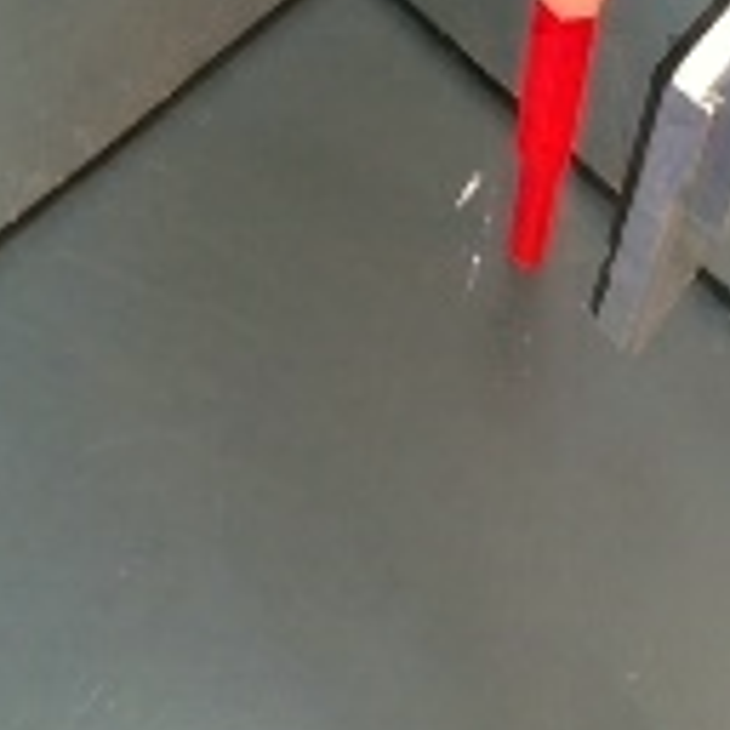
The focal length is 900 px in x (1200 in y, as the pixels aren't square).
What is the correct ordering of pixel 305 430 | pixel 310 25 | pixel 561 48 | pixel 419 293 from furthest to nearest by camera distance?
pixel 310 25 > pixel 419 293 > pixel 305 430 > pixel 561 48

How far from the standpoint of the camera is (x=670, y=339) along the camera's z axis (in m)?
0.344

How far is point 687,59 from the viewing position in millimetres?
107

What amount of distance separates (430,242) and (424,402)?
0.057 metres

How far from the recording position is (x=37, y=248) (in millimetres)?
363

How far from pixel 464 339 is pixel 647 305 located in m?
0.215

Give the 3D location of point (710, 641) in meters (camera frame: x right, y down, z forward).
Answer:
(0.113, 0.067, 0.296)

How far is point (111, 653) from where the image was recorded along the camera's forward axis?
29.6 cm

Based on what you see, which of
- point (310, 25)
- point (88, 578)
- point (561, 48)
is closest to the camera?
point (561, 48)

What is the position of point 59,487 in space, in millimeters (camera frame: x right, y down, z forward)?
(-108, 32, 320)

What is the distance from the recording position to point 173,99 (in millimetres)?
397

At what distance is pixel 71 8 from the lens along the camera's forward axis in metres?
0.363

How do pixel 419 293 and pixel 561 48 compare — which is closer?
pixel 561 48

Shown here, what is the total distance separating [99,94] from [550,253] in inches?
7.66

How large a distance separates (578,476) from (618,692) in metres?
0.058

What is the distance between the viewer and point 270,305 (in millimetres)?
351

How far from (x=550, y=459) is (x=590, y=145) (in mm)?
107

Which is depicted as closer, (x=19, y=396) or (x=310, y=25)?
(x=19, y=396)

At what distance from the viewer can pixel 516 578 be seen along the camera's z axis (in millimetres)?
305

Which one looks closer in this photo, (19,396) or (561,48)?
(561,48)

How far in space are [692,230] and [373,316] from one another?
0.758ft

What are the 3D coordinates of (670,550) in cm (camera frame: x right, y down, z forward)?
(10.5, 4.7, 30.9)

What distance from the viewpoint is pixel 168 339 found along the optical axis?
345 mm
